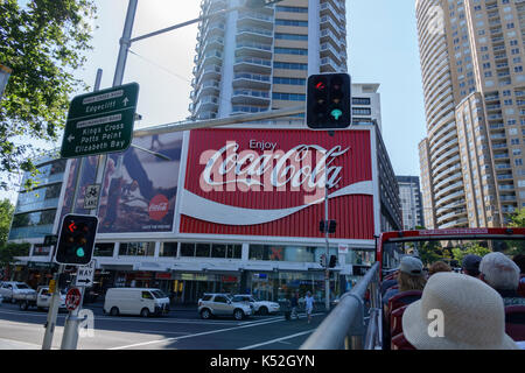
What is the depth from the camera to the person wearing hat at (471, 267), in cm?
377.3
